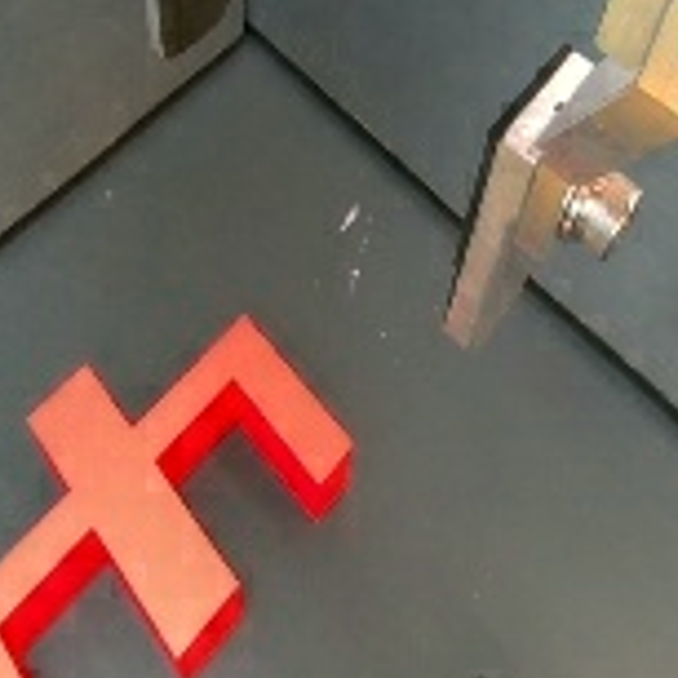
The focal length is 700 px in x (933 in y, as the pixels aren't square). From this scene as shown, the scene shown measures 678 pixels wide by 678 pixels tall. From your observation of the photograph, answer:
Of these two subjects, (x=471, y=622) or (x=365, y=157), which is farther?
(x=365, y=157)

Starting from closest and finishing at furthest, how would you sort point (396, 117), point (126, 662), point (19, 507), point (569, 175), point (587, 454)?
point (569, 175) < point (126, 662) < point (19, 507) < point (587, 454) < point (396, 117)

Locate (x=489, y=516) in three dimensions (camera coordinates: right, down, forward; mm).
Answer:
(65, 57, 312)

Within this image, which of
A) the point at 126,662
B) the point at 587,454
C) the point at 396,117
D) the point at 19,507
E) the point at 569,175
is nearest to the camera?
the point at 569,175

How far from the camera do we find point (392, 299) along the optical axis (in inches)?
14.02

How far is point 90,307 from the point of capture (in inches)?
13.40

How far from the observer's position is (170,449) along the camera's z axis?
11.18 inches

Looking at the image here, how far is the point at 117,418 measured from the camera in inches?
11.15

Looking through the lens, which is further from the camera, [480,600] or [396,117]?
[396,117]

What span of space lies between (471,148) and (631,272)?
90mm

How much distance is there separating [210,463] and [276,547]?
4.2 cm

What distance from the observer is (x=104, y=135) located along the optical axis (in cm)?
37.4

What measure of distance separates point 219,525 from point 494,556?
117 mm

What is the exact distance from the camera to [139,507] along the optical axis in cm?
26.8

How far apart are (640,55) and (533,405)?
245 millimetres

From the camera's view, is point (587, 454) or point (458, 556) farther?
point (587, 454)

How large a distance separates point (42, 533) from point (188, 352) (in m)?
0.10

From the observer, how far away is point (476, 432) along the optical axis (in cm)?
32.9

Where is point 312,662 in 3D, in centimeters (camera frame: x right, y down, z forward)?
(-1.1, 9.6, 28.0)

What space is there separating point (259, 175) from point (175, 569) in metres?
0.18

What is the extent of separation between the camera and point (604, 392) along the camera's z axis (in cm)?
34.3

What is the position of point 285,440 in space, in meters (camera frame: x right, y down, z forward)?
(-0.022, 0.031, 0.286)

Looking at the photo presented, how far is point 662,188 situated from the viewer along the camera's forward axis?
33.2cm
